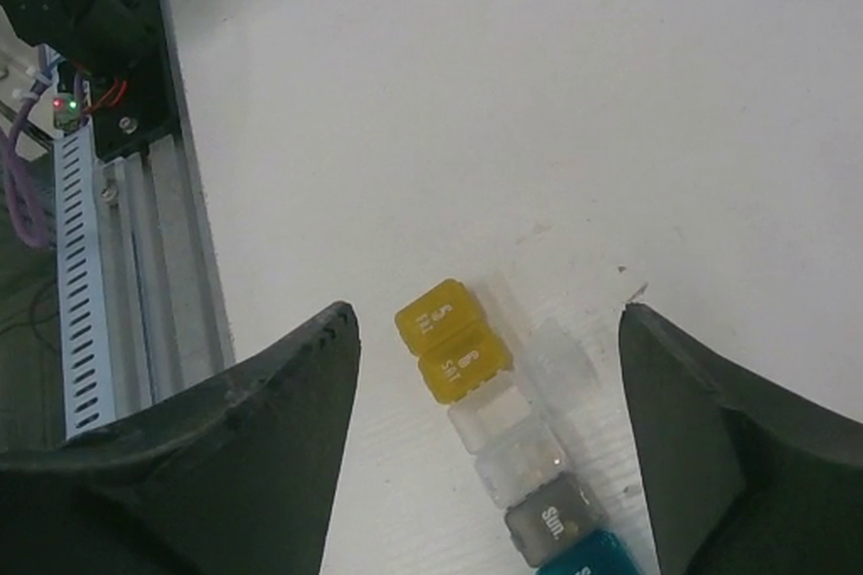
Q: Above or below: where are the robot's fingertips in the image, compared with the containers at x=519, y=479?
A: above
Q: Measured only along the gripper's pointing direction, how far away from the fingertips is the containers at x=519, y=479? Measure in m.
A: roughly 0.030 meters
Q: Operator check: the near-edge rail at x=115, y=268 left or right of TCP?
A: left
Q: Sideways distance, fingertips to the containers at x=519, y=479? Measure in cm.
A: right 1.3 centimeters
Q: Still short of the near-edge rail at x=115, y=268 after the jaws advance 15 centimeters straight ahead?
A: yes
